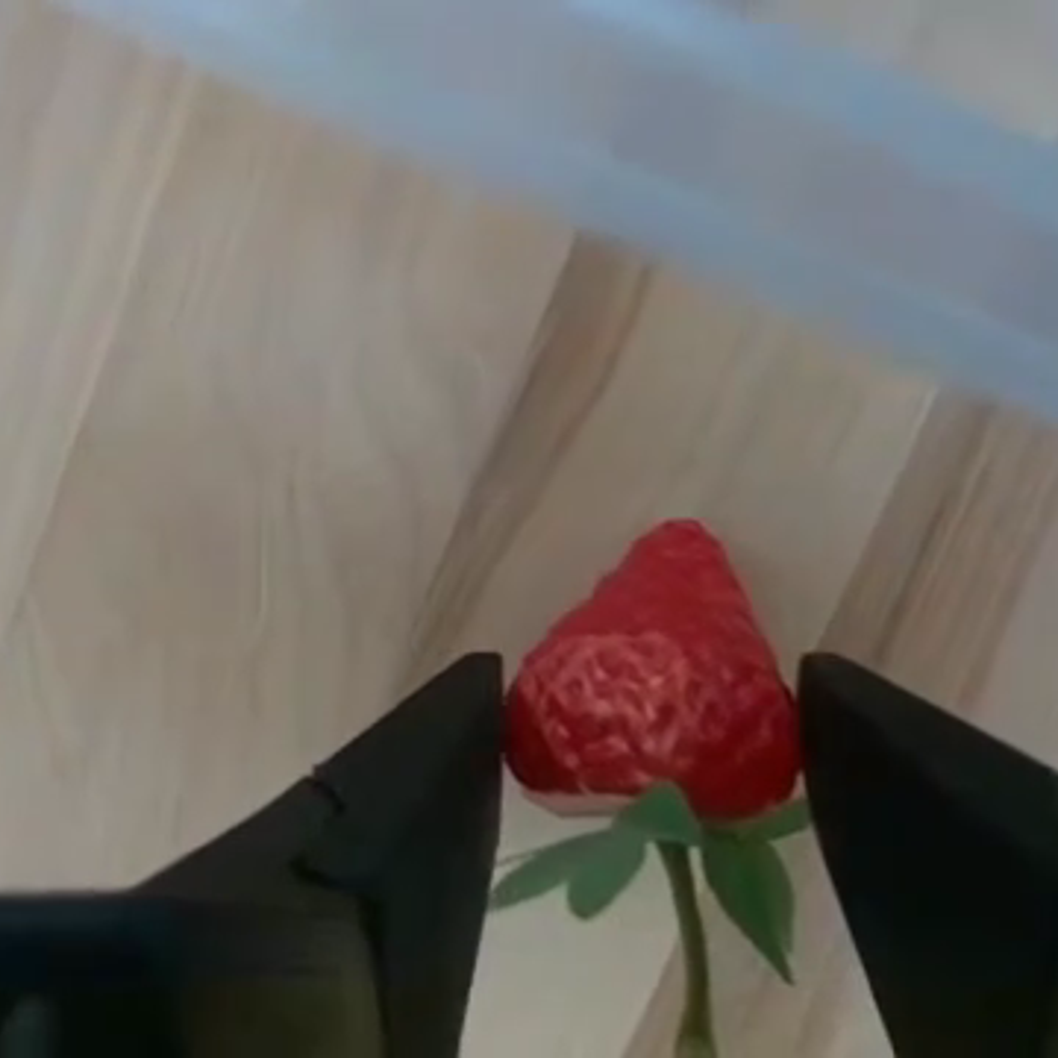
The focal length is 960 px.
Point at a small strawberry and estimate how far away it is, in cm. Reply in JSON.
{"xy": [653, 718], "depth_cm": 9.3}
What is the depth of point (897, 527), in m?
0.12
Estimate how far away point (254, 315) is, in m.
0.11
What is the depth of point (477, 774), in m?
0.09
